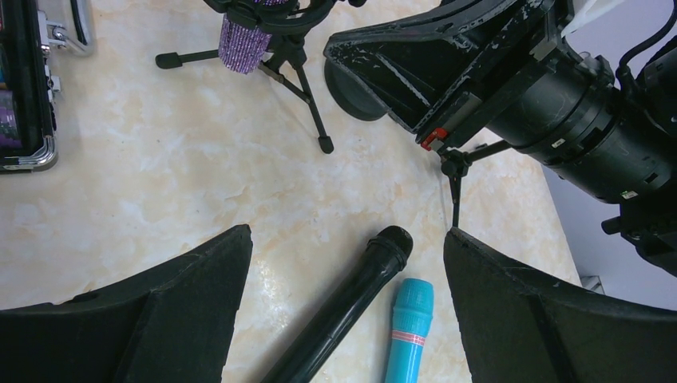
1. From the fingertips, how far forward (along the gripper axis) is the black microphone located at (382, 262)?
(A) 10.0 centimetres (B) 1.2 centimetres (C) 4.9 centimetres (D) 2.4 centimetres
A
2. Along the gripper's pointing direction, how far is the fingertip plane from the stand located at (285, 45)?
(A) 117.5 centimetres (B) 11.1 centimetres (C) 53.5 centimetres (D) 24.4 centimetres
D
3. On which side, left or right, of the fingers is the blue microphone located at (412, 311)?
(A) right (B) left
A
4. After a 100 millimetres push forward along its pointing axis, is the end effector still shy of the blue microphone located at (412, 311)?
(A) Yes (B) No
B
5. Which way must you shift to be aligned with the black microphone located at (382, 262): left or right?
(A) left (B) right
B
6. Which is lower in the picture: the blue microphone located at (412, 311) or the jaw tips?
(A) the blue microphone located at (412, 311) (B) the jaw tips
A
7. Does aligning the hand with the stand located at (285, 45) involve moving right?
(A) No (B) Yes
A
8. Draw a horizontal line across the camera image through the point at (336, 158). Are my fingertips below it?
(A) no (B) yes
B
